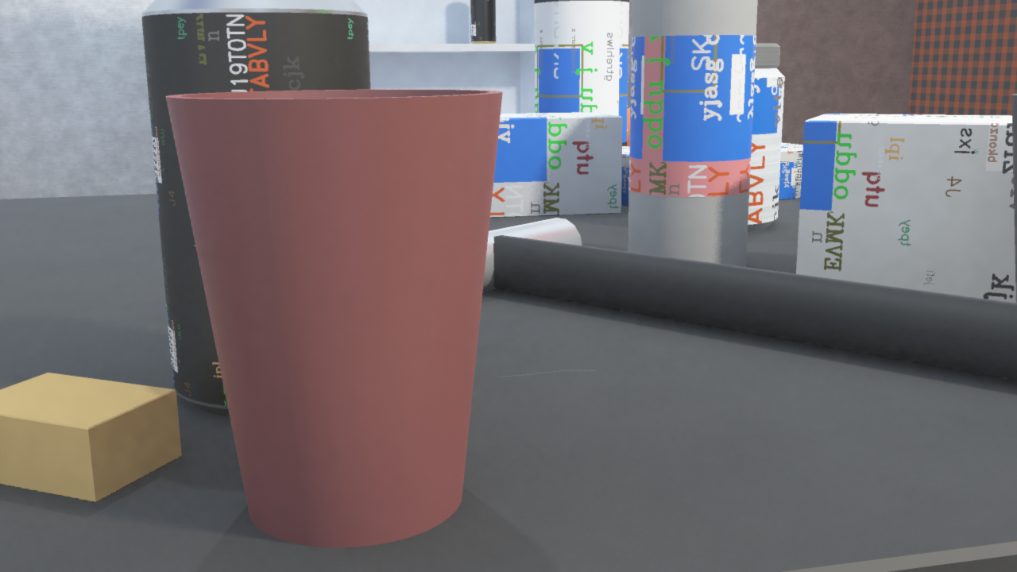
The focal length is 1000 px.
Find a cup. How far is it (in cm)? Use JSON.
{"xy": [343, 295], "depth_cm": 19.9}
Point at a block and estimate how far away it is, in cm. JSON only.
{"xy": [84, 434], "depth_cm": 23.8}
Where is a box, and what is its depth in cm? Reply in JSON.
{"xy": [558, 164], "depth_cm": 68.3}
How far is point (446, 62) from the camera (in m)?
2.228
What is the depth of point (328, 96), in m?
0.254
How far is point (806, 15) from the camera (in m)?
4.428
